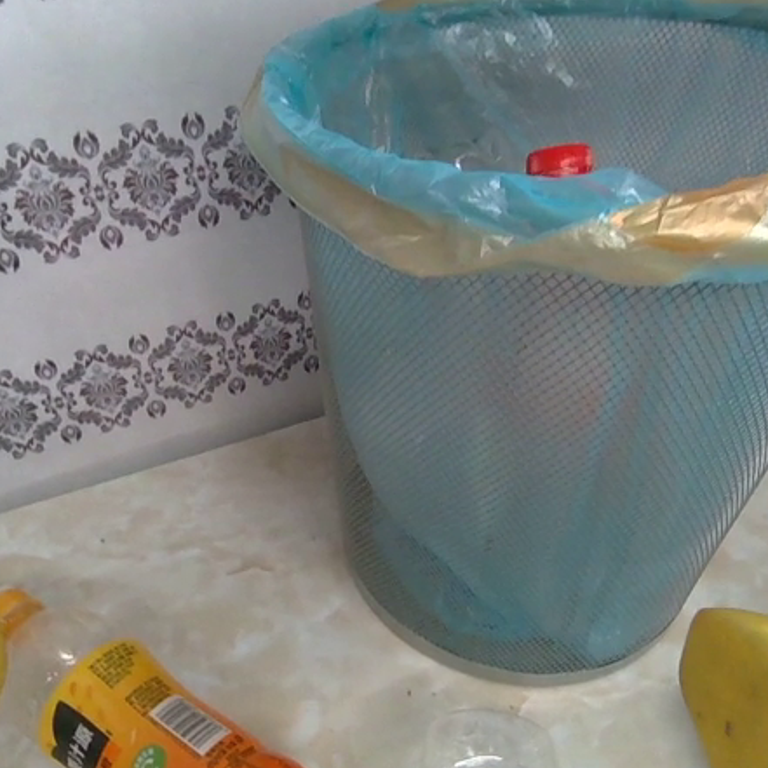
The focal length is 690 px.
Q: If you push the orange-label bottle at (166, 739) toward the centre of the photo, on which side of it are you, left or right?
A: left
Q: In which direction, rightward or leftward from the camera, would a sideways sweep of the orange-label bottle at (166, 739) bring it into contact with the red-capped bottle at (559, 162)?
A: rightward
